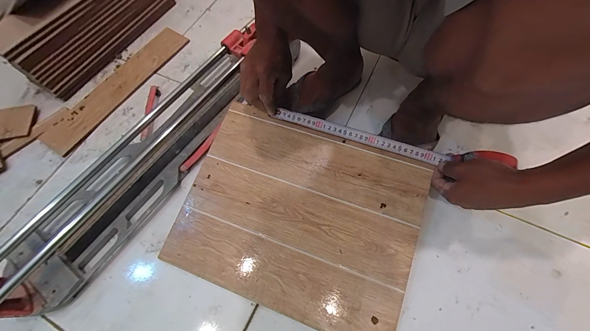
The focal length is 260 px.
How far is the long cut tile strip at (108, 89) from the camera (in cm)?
61.2
